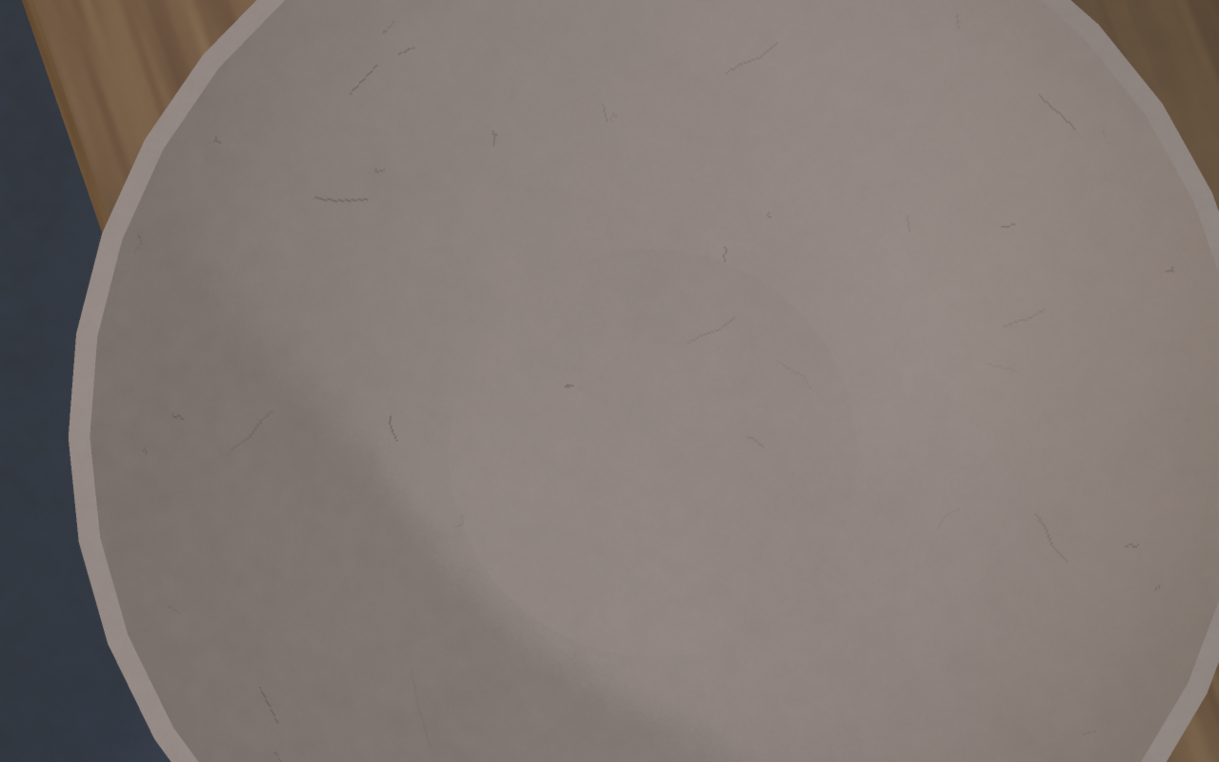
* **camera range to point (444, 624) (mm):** 361
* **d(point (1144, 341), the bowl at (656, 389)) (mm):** 80
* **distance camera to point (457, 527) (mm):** 365
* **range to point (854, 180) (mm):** 366
